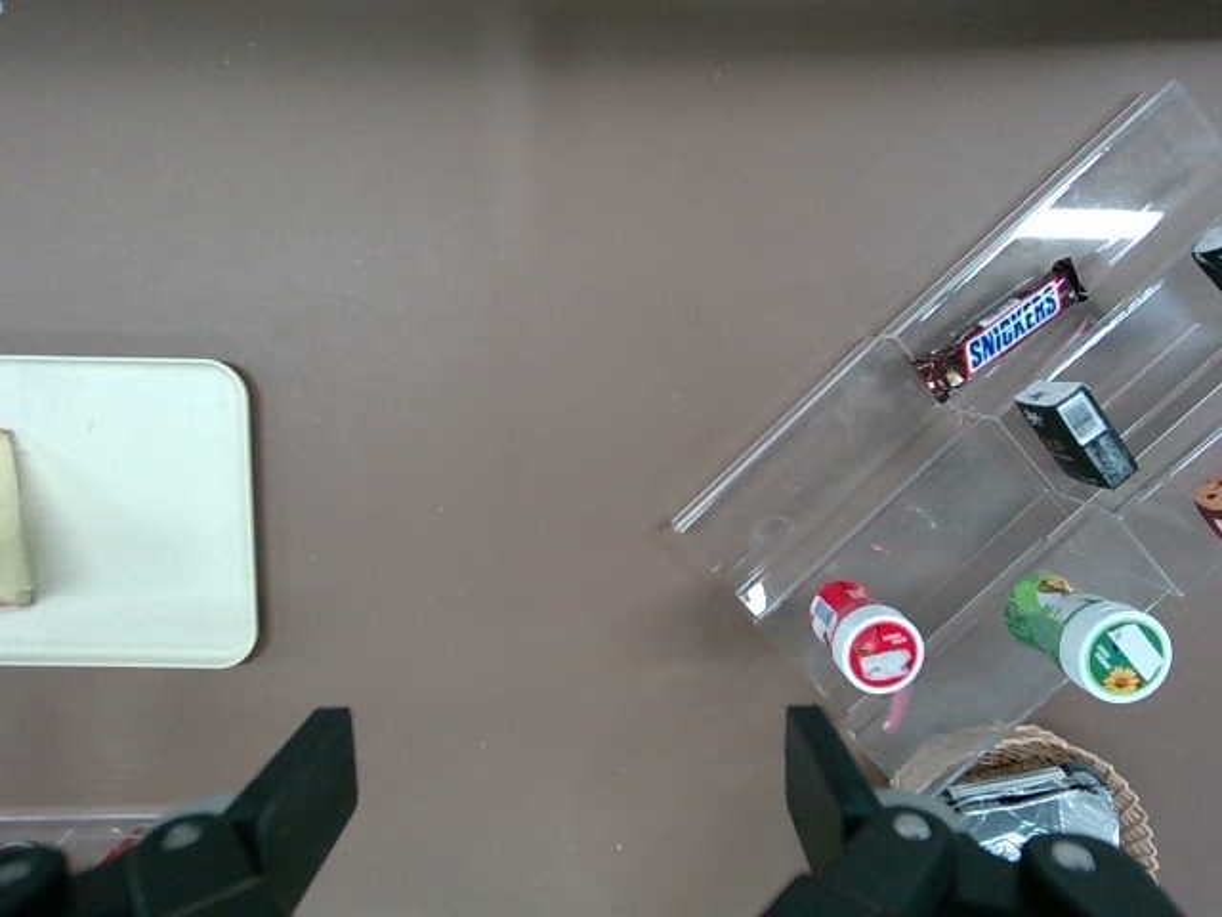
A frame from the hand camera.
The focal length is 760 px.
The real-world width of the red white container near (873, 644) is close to 4.7 centimeters.
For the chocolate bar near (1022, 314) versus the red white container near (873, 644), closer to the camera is the red white container.
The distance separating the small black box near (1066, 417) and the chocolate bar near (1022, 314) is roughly 11.1 centimeters.
